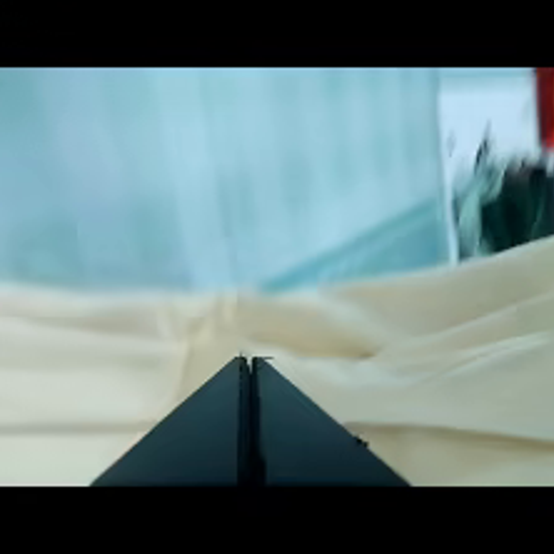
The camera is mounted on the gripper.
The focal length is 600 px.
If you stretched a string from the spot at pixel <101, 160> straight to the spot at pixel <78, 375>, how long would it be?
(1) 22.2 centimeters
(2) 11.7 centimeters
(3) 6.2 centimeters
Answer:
2
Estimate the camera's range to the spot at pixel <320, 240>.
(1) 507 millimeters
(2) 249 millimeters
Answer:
1
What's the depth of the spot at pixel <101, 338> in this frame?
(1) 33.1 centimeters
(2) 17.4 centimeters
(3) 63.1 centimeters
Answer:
1
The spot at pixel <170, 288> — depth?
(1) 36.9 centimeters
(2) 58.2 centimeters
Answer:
1
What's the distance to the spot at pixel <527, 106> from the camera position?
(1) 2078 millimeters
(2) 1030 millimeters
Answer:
2
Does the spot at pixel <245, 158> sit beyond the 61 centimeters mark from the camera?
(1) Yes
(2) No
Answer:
2
